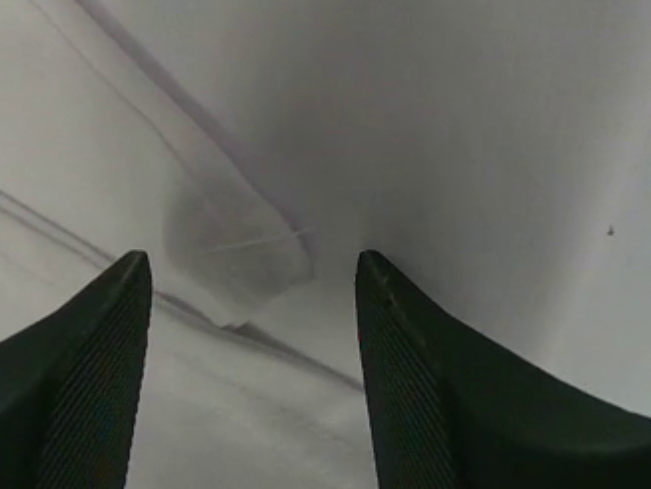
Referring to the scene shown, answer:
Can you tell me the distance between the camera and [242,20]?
0.134 metres

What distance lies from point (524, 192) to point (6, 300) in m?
0.124

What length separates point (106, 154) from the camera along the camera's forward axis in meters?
0.159

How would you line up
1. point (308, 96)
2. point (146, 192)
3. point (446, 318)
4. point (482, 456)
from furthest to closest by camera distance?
point (146, 192), point (308, 96), point (446, 318), point (482, 456)

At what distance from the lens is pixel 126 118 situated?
0.501 ft

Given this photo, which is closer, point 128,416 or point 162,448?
point 128,416

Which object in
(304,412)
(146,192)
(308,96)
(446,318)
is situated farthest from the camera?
(304,412)

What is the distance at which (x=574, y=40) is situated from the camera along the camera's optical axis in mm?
121

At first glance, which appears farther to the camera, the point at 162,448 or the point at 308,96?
the point at 162,448

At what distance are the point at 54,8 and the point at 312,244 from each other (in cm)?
6.8

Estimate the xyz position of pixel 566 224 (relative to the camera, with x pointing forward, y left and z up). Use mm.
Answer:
(140, -41, 4)

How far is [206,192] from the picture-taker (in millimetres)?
158

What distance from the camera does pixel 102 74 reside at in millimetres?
149

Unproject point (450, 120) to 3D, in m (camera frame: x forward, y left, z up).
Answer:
(0.134, -0.021, 0.021)

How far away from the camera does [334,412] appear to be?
7.16 inches

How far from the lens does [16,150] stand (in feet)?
0.544

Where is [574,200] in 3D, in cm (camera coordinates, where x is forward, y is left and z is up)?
(13.6, -4.2, 0.8)

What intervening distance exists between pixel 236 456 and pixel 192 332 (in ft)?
0.123

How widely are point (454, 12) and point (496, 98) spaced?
0.63 inches

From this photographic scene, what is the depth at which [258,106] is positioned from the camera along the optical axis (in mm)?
143

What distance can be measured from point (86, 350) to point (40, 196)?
0.086 m

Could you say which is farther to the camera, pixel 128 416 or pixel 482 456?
pixel 128 416
